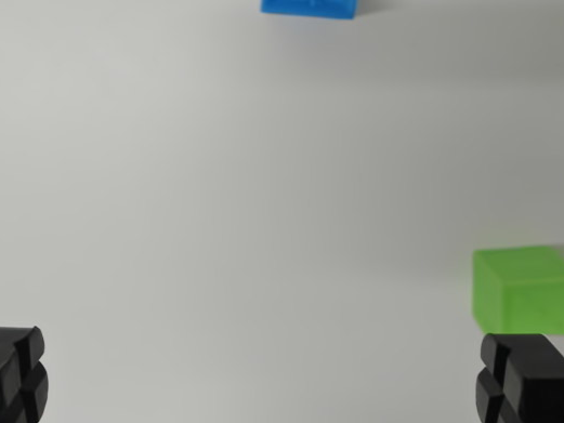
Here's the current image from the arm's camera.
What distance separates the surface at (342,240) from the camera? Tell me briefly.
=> Roughly 0.407 m.
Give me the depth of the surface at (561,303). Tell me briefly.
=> The depth is 0.361 m.
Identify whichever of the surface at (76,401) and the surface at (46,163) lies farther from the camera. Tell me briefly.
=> It would be the surface at (76,401).
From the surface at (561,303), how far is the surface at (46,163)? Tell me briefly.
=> Best guess: 0.364 m.
